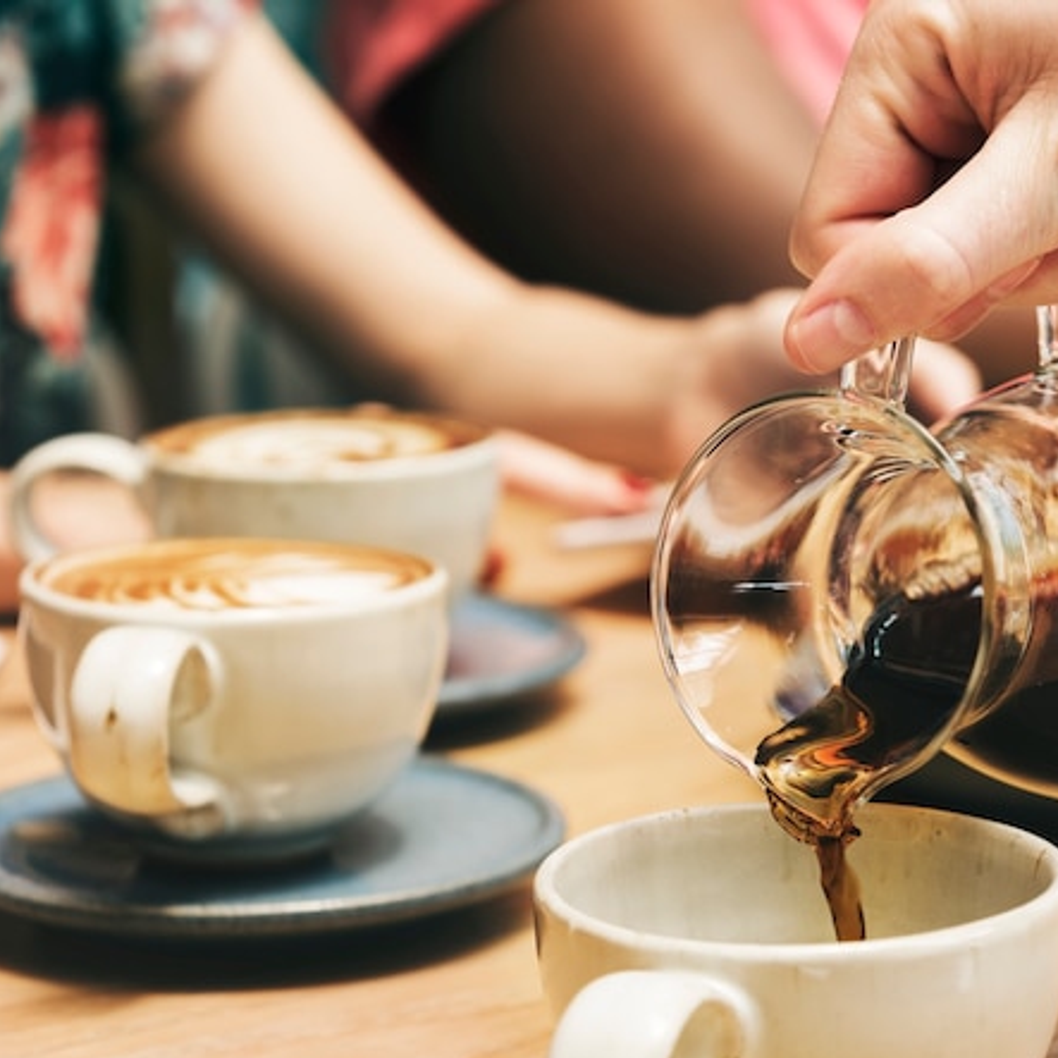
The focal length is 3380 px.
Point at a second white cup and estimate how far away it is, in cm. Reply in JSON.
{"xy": [292, 483], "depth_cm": 87.3}
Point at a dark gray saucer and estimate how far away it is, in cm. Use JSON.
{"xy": [285, 899], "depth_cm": 72.5}
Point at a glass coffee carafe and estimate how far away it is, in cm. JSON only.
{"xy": [1018, 581], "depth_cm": 59.8}
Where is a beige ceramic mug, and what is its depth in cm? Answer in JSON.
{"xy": [794, 1016], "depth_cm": 56.7}
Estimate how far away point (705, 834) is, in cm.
63.4
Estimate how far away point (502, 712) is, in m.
0.91
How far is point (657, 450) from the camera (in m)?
1.18
